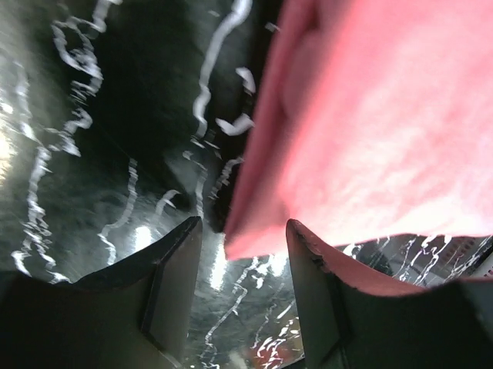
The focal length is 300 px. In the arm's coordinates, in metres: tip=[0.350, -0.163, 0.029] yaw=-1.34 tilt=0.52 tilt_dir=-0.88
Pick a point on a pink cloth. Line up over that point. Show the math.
Pink cloth: at (370, 144)
Where the gripper would land: (239, 219)
Error right in the image ≈ 0.055 m
Error up in the image ≈ 0.042 m
Image right, in the arm's axes = (cos(yaw), sin(yaw)) = (cos(-1.34), sin(-1.34)) = (0.229, -0.973)
Image up, in the arm's axes = (-sin(yaw), cos(yaw)) = (0.973, 0.229)
Move = error right × image right + error up × image up = 0.055 × (0.229, -0.973) + 0.042 × (0.973, 0.229) = (0.053, -0.044) m
Goal = tip + move = (0.350, -0.163) + (0.053, -0.044) = (0.403, -0.207) m
Distance to move = √(0.053² + (-0.044)²) = 0.069 m
Lined up already (within 0.02 m)? 0.069 ≥ 0.02, so no
